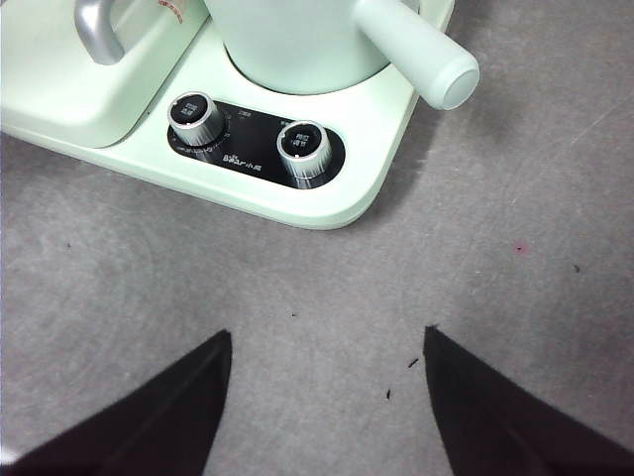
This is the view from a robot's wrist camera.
Pick the nearer of pixel 40,158 and pixel 587,114. Answer in a sentence.
When pixel 40,158 and pixel 587,114 are compared by distance to the camera, the closer is pixel 587,114.

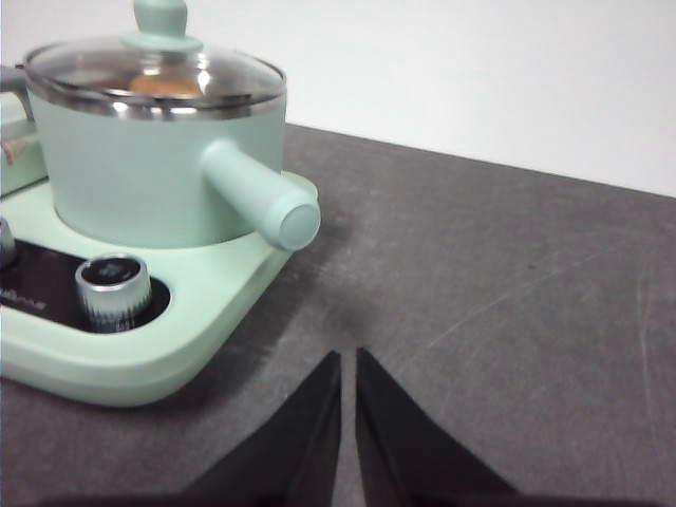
Pick the nearer of pixel 371,480 and pixel 655,387. Answer in a sentence.
When pixel 371,480 and pixel 655,387 are compared by distance to the camera, the closer is pixel 371,480.

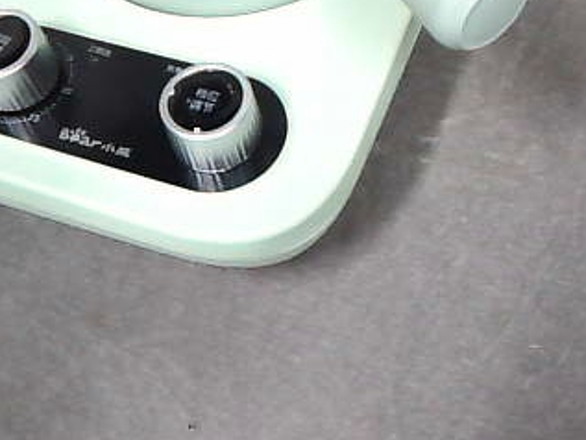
Pick the nearer of pixel 348,24 and pixel 409,78. Answer in a sentence.
When pixel 348,24 and pixel 409,78 are compared by distance to the camera, the closer is pixel 348,24.

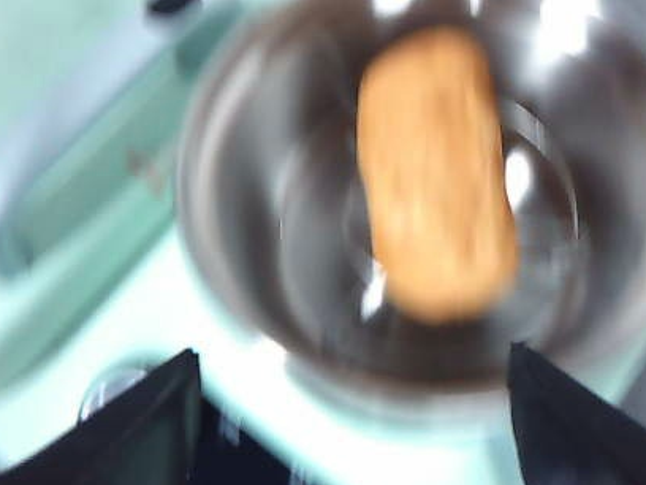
Pick the nearer of pixel 341,143 and pixel 439,403. Answer in a sentence.
When pixel 341,143 and pixel 439,403 are compared by distance to the camera, the closer is pixel 439,403.

